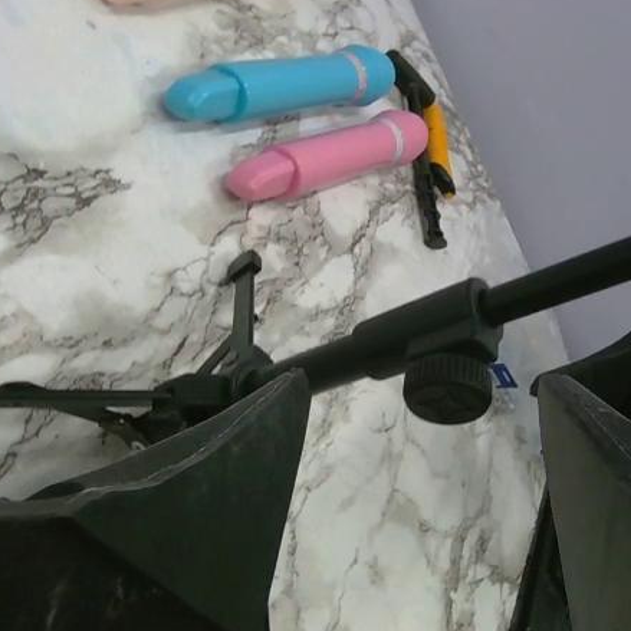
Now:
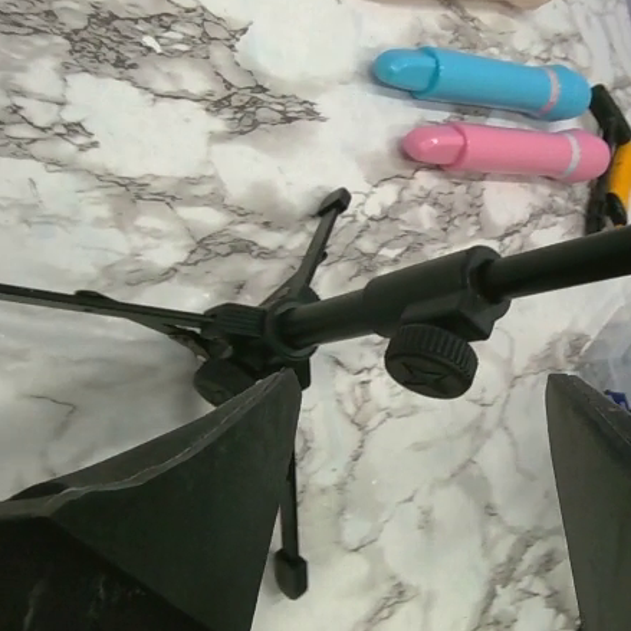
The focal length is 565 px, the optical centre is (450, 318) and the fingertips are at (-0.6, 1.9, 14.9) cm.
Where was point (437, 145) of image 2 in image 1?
[269, 179]
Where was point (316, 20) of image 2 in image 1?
[74, 59]
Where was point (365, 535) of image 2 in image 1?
[328, 622]
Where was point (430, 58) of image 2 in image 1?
[230, 77]
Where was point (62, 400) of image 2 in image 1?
out of view
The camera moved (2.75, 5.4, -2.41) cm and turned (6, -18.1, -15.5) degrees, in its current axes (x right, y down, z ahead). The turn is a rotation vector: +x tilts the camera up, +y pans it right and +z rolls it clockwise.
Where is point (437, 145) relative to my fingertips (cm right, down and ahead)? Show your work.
In image 1: (269, 179)
Lens distortion: small
Corrected for the turn = (269, 179) rotated by (-6, 18.1, 15.5) degrees = (486, 227)
Shift in y = 227 - 145 = 82 px
Pixels from centre = 227 - 318 = -91 px
Depth = (focal length * move down - pixels from centre * move ahead) / shift = (565 * 5.4 - (-91) * (-2.41)) / 82 = (3051 - 219.31) / 82 = 2831.69 / 82 = 34.5 cm
Right of the camera = (x - centre x) * depth / focal length = (437 - 450) * 34.5 / 565 = -0.8 cm
Down from the camera = (y - centre y) * depth / focal length = (145 - 318) * 34.5 / 565 = -10.6 cm
Offset = (right, down, depth) - fingertips = (-0.8, -10.6, 34.5) - (-0.6, 1.9, 14.9) = (-0.2, -12.5, 19.6) cm
Between the fingers? no
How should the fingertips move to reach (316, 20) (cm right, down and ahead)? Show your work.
In image 1: (74, 59)
Lens distortion: small
Corrected for the turn = (74, 59) rotated by (-6, 18.1, 15.5) degrees = (360, 99)
Shift in y = 99 - 20 = 79 px
Pixels from centre = 99 - 318 = -219 px
Depth = (focal length * move down - pixels from centre * move ahead) / shift = (565 * 5.4 - (-219) * (-2.41)) / 79 = (3051 - 527.79) / 79 = 2523.21 / 79 = 31.9 cm
Right of the camera ≈ -7.7 cm
Down from the camera ≈ -17.0 cm
Offset = (right, down, depth) - fingertips = (-7.7, -17.0, 31.9) - (-0.6, 1.9, 14.9) = (-7.1, -18.9, 17.0) cm
Between the fingers? no
